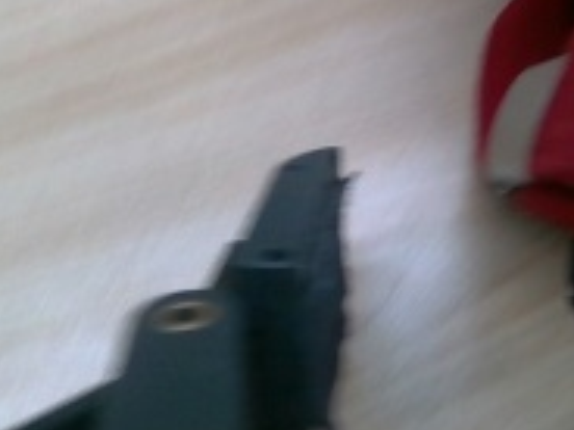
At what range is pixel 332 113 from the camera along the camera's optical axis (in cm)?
13.9

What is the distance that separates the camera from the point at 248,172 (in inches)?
5.41

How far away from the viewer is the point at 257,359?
7.9 centimetres

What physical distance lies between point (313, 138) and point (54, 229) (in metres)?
0.053

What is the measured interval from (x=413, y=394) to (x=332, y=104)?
59 mm

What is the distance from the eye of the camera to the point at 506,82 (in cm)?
11.6

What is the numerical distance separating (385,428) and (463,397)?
0.015m

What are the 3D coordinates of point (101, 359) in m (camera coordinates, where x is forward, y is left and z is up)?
(0.130, 0.033, -0.026)

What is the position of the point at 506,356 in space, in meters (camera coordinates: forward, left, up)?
(0.120, -0.040, -0.026)

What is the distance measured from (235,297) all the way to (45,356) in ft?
0.227

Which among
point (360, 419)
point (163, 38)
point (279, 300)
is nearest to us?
point (279, 300)

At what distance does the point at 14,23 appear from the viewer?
0.156 m

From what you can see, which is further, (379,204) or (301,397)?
(379,204)

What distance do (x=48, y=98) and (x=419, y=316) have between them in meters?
0.089

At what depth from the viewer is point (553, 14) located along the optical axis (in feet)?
0.388

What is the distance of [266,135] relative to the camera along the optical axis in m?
0.139

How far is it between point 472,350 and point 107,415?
0.078m

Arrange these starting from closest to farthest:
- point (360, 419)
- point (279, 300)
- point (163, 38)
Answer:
point (279, 300) < point (360, 419) < point (163, 38)

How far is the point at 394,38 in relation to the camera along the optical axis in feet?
0.467

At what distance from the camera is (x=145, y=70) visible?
0.148 metres

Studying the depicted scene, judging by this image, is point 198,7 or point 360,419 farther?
point 198,7

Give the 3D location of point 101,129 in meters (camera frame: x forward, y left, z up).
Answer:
(0.145, 0.037, 0.018)

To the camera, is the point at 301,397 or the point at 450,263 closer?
the point at 301,397
